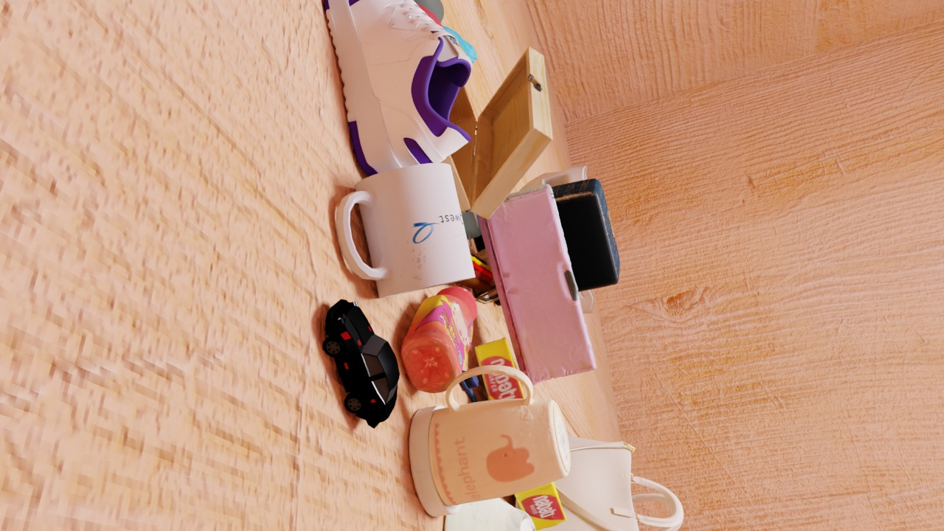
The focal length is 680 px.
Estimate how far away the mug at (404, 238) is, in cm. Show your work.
Endpoints: (338, 245), (462, 217)
True span ≈ 10.5 cm
Apparent span = √((462 - 338)² + (245 - 217)²) = 127 px
Distance from the camera = focal length · true span / apparent span = 680 · 10.5 / 127 = 56.2 cm
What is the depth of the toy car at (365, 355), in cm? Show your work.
Endpoints: (340, 300), (385, 420)
True span ≈ 9.0 cm
Apparent span = √((385 - 340)² + (420 - 300)²) = 128 px
Distance from the camera = focal length · true span / apparent span = 680 · 9.0 / 128 = 47.8 cm
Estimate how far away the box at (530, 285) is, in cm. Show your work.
Endpoints: (512, 196), (559, 377)
True span ≈ 22.5 cm
Apparent span = √((559 - 512)² + (377 - 196)²) = 187 px
Distance from the camera = focal length · true span / apparent span = 680 · 22.5 / 187 = 81.8 cm
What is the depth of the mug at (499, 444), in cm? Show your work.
Endpoints: (429, 440), (569, 441)
True span ≈ 11.8 cm
Apparent span = √((569 - 429)² + (441 - 440)²) = 140 px
Distance from the camera = focal length · true span / apparent span = 680 · 11.8 / 140 = 57.3 cm
